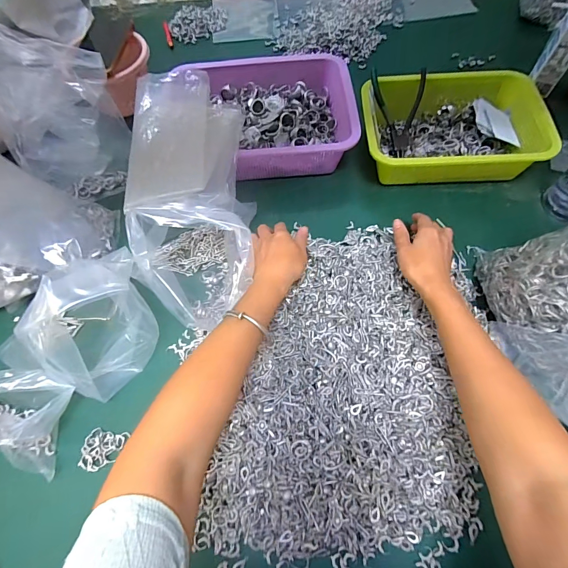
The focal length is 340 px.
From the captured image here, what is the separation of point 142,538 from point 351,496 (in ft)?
0.720

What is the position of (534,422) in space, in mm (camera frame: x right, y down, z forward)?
(205, 114, 266)

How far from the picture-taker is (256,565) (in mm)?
322

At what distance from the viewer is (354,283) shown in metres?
0.464

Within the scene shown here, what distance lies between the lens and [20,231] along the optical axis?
1.486 feet

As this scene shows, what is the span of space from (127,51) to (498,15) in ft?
2.597

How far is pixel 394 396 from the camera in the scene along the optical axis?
0.383 metres

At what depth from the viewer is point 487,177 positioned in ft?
1.817

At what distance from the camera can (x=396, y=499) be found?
12.76 inches

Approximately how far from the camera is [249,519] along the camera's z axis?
0.330 m

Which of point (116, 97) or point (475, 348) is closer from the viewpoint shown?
point (475, 348)

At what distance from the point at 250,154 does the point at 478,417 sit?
1.474ft

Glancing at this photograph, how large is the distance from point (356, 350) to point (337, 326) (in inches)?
1.47

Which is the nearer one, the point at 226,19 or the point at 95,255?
the point at 95,255

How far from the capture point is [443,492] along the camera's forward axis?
13.27 inches

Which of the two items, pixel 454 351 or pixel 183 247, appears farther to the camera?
pixel 183 247

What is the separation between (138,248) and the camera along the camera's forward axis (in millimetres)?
358

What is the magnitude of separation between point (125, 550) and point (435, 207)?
56.4 centimetres

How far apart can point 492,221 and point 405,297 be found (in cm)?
21.1

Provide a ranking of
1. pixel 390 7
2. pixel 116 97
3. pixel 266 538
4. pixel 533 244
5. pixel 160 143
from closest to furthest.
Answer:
pixel 266 538 → pixel 533 244 → pixel 160 143 → pixel 116 97 → pixel 390 7

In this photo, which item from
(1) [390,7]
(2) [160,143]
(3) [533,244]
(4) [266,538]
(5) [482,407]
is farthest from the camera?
(1) [390,7]

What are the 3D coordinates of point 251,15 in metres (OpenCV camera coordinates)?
(-0.072, -0.601, 0.819)

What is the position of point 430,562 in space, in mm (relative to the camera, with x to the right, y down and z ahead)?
(148, 281, 315)
